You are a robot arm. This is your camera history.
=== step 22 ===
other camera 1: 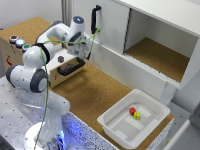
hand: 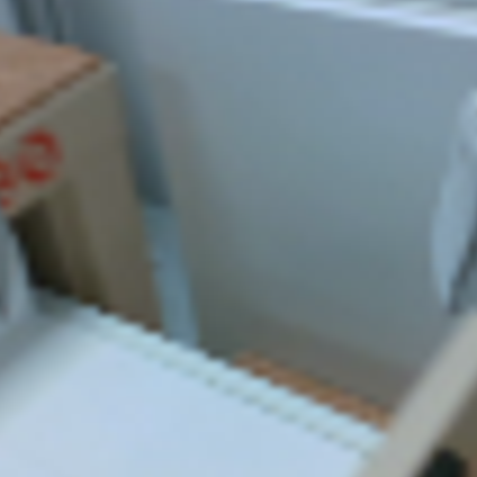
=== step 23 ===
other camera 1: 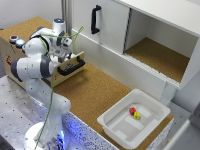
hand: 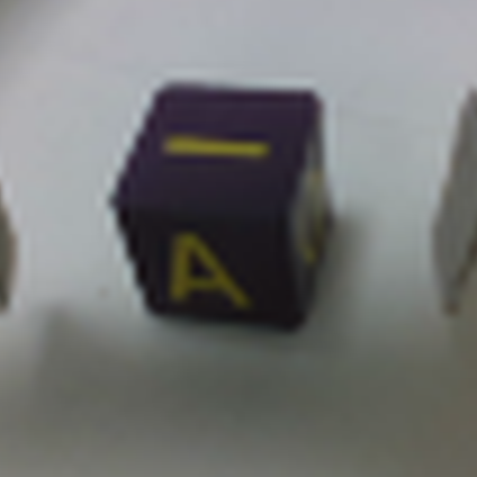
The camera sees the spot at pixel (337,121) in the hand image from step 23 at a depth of 23 cm.
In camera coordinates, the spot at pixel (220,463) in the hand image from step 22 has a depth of 38 cm.
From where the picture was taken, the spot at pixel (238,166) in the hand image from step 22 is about 49 cm away.
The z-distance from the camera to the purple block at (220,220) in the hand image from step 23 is 17 cm.
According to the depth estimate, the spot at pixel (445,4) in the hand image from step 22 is 39 cm from the camera.
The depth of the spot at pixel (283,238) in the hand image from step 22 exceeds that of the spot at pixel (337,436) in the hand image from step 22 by 12 cm.
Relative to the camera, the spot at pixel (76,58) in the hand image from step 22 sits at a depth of 42 cm.
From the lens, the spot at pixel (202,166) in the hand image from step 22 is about 51 cm away.
